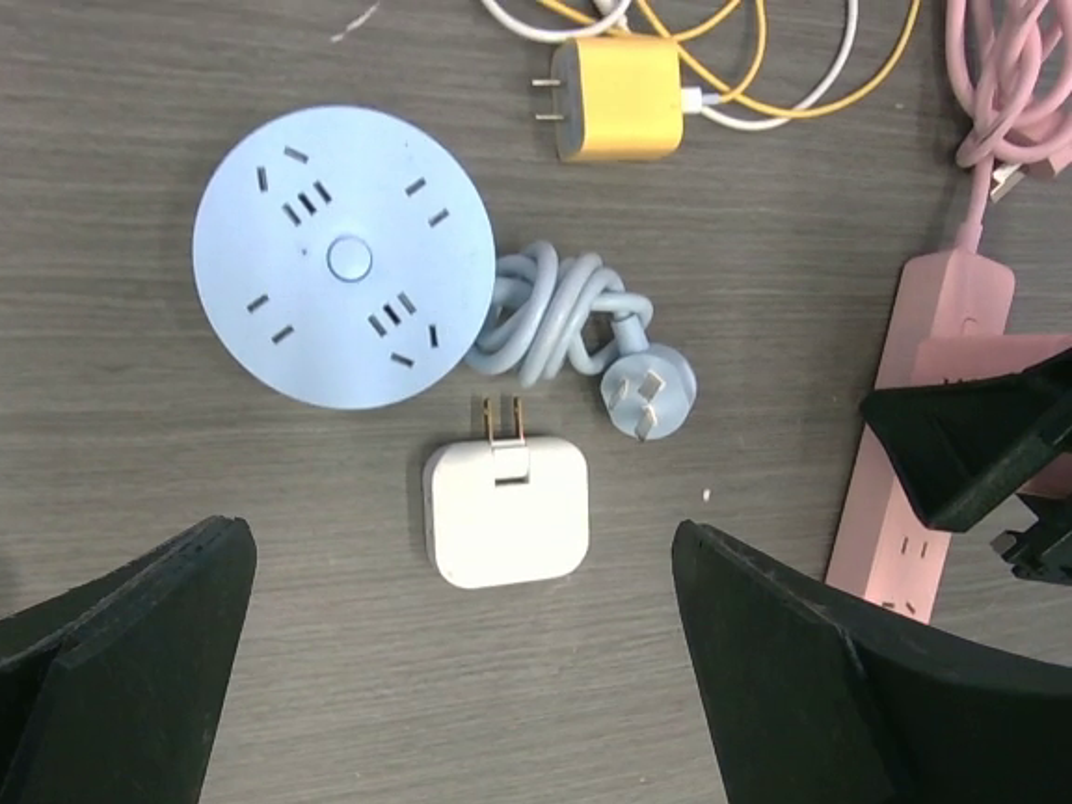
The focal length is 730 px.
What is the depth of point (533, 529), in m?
0.29
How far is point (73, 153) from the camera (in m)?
0.24
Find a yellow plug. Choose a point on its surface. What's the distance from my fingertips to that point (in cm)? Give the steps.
Where the fingertips would meet: pixel (461, 540), depth: about 14.9 cm
Yellow plug: pixel (618, 97), depth: about 27.0 cm
Forward = object depth - fingertip depth = 27.0 - 14.9 = 12.1 cm
Right of the fingertips: about 5.6 cm
Down from the fingertips: about -14.9 cm
Straight-line distance = sqrt(forward^2 + right^2 + down^2) = sqrt(12.1^2 + 5.6^2 + (-14.9)^2) = 20.0 cm
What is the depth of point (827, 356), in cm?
34.3
